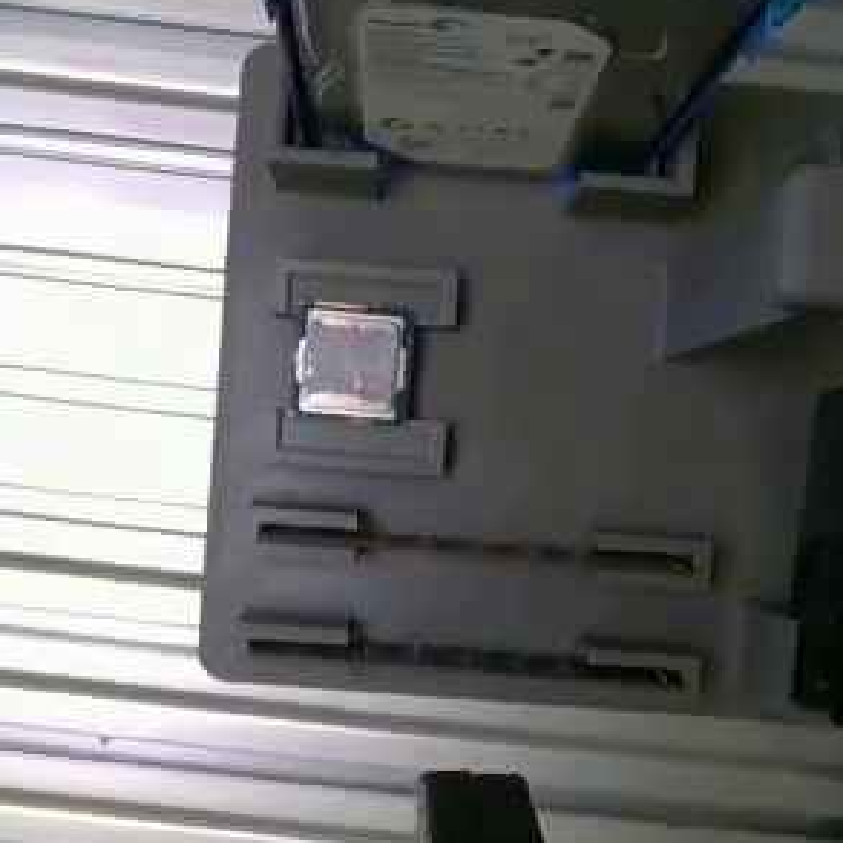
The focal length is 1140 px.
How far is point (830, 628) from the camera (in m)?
0.318
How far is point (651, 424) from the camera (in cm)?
36.9
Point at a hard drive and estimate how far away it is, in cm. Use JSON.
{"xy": [516, 12], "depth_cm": 24.6}
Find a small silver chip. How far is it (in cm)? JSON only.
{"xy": [349, 349], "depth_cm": 35.7}
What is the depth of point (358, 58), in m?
0.278
